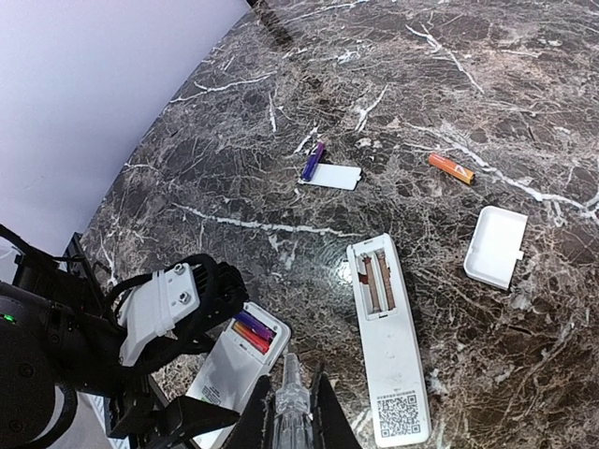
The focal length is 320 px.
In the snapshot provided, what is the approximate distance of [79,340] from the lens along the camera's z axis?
15.9cm

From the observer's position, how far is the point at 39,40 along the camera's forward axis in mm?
409

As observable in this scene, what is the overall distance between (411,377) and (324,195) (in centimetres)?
18.0

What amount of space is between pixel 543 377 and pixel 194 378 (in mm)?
297

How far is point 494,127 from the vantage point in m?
0.235

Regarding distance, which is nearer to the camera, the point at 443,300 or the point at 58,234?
the point at 443,300

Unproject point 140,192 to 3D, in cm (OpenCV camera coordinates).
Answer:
(-25.1, -5.5, 49.6)

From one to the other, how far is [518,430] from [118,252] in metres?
0.533

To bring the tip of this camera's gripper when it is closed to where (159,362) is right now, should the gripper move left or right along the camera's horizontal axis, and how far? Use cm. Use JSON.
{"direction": "left", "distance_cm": 8.4}

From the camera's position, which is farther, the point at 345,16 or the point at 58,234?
the point at 58,234

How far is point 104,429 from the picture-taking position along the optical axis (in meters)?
0.309

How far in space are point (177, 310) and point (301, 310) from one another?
0.384ft

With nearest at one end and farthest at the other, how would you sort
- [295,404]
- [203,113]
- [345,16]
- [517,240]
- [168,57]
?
1. [295,404]
2. [517,240]
3. [345,16]
4. [203,113]
5. [168,57]

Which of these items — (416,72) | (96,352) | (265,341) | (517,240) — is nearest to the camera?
(96,352)

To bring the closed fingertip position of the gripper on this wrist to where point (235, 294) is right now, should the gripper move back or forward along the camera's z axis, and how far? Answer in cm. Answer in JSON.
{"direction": "forward", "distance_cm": 8.4}

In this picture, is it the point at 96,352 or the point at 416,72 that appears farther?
the point at 416,72

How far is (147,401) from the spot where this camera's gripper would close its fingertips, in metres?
0.124

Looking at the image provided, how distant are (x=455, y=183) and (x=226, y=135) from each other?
309 mm

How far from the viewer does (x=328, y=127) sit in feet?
1.101

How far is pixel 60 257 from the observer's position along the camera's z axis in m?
0.465

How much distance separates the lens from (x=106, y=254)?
18.75 inches

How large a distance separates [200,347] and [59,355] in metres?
0.145

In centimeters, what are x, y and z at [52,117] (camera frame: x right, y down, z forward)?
(-46.6, -21.2, 48.5)

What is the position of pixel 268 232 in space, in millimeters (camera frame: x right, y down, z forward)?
(-22, 7, 314)

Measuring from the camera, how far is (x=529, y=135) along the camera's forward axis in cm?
21.4

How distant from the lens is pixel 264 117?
1.325 feet

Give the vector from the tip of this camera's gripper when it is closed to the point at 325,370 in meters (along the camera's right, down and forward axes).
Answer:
(0.026, 0.059, 0.132)
